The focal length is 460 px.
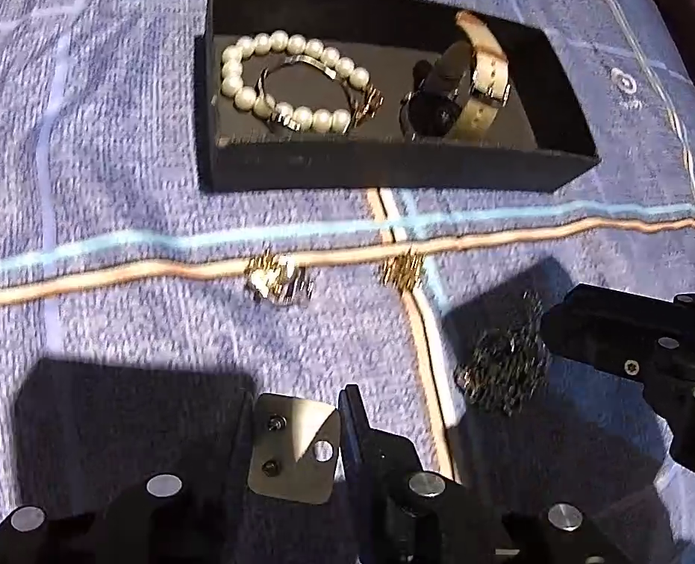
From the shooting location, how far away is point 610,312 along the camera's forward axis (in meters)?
0.136

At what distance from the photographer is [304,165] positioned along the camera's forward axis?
179mm

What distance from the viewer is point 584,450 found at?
0.666 feet

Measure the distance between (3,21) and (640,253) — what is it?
413 millimetres

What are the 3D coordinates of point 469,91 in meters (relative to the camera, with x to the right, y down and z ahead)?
(0.056, -0.083, 0.186)

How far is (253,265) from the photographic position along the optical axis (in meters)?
0.183

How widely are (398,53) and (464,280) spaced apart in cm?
13.7

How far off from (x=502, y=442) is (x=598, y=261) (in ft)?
0.412

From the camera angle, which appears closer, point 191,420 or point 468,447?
point 191,420

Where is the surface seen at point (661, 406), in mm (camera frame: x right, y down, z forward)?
(85, 33, 98)

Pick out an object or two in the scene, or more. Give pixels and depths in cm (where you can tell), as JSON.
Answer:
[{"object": "black tray", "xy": [373, 171], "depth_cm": 19.6}, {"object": "beige-strap watch", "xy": [478, 80], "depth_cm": 18.2}, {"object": "pearl bracelet", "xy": [290, 80]}, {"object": "dark chain", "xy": [505, 365]}]

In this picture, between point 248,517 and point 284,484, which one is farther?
point 248,517

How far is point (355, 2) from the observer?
0.664ft

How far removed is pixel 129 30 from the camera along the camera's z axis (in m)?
0.190

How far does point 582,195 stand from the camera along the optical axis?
10.17 inches

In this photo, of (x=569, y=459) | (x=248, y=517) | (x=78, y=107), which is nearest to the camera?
(x=248, y=517)

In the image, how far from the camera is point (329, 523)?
158 mm

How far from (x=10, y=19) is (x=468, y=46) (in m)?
0.247
